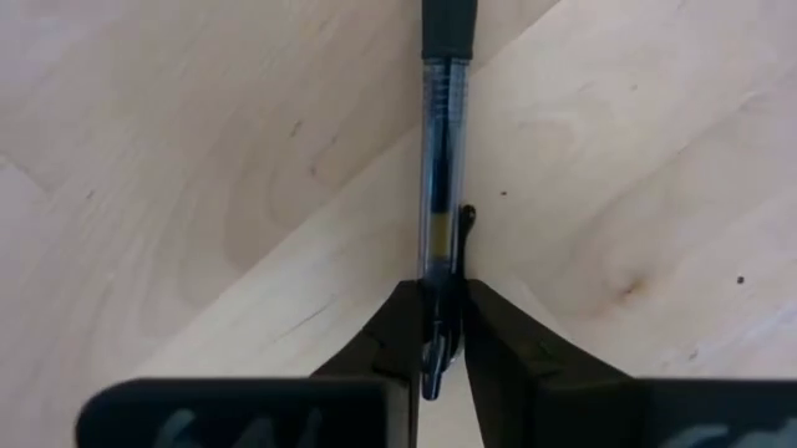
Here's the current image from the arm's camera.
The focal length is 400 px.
The black grip sleeve is located 6.5 cm from the end effector's fingertips.
